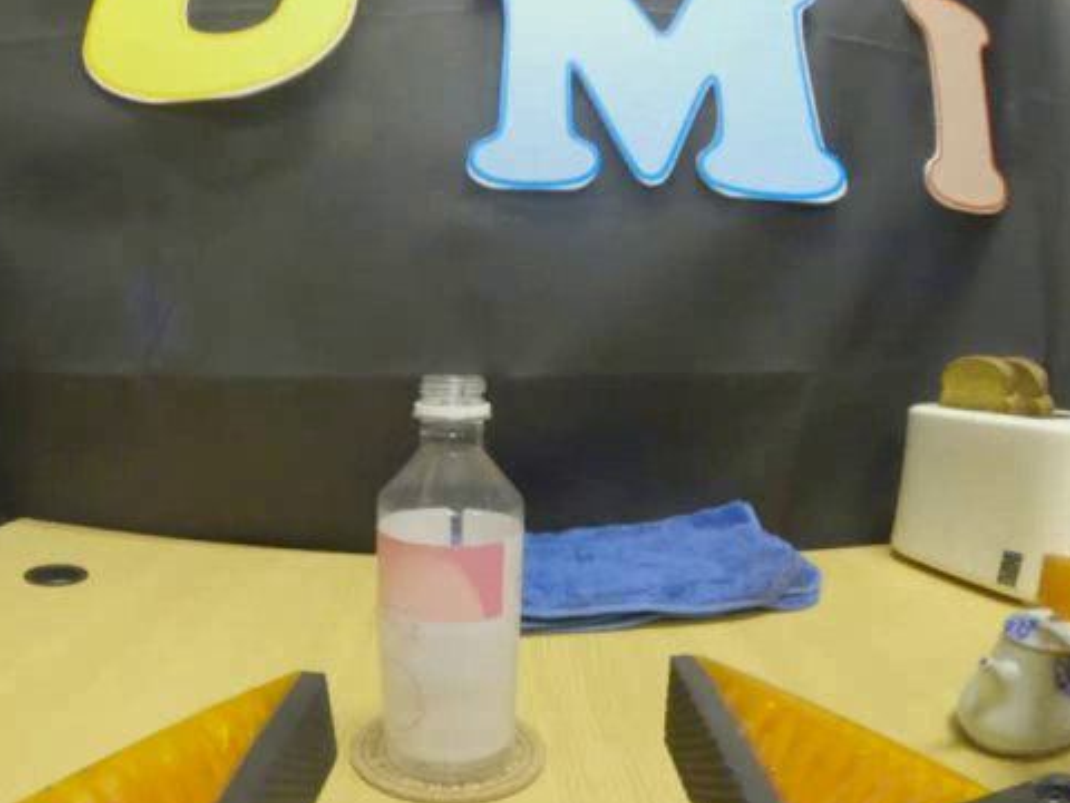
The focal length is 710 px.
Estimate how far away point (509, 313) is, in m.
0.649
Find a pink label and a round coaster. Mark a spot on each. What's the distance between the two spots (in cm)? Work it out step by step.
Pink label: pixel (444, 581), depth ≈ 28.7 cm
Round coaster: pixel (524, 759), depth ≈ 31.8 cm
Difference across the image ≈ 13.5 cm
Depth difference = 31.8 − 28.7 = 3.1 cm
Distance = √(difference across the image² + depth difference²) = √(13.5² + 3.1²) = 13.9 cm
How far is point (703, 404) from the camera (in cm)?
65.8
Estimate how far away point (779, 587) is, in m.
0.521
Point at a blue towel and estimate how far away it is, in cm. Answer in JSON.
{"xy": [703, 563], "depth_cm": 56.3}
